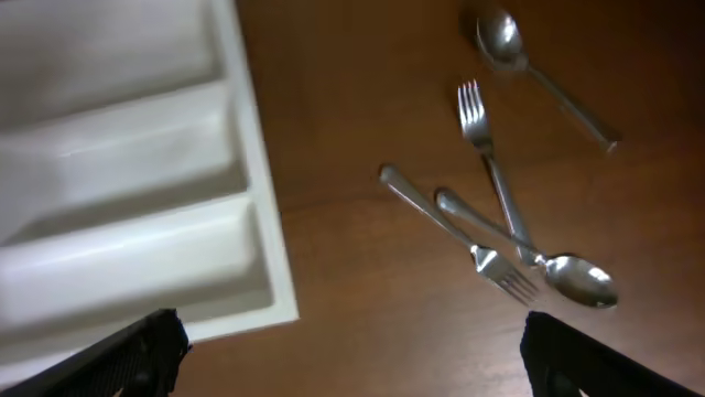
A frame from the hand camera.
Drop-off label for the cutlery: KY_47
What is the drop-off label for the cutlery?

The drop-off label for the cutlery is KY_47.

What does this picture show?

Two metal forks and two metal spoons lie on a brown wooden surface beside a white tray with compartments, with dark gripper fingers at the bottom edge.

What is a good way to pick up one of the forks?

Grip it by the handle, not the tines.

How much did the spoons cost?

The photo doesn't show what the spoons cost, so I can't tell.

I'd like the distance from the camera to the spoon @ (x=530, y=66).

I'd estimate 36.8 centimeters.

